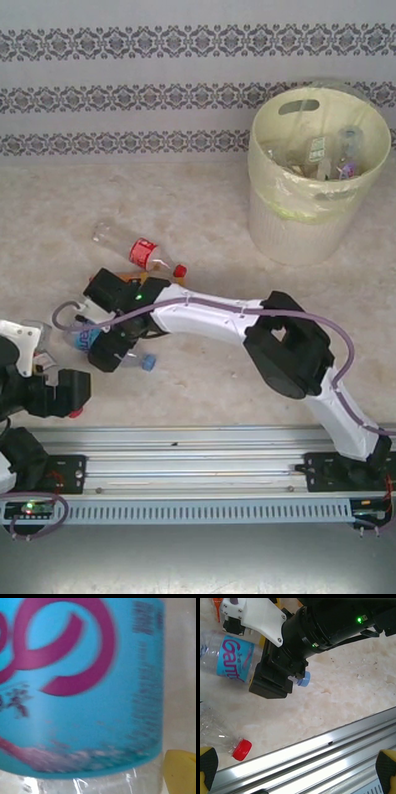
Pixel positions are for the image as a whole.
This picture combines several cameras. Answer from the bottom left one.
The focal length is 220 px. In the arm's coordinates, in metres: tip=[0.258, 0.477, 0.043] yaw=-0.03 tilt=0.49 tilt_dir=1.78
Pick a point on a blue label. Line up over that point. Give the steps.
Blue label: at (70, 683)
Where the gripper would land: (72, 760)
Gap right in the image ≈ 0.004 m
Gap up in the image ≈ 0.034 m
Image right, in the arm's axes = (cos(yaw), sin(yaw)) = (cos(-0.03), sin(-0.03)) = (1.000, -0.030)
Image up, in the arm's axes = (-sin(yaw), cos(yaw)) = (0.030, 1.000)
Move = gap right · image right + gap up · image up = 0.004 · (1.000, -0.030) + 0.034 · (0.030, 1.000) = (0.005, 0.034) m
New position = tip + move = (0.258, 0.477) + (0.005, 0.034) = (0.263, 0.511) m
Distance to move = √(0.005² + 0.034²) = 0.034 m
Lined up to begin with (within 0.02 m)? 0.034 ≥ 0.02, so no
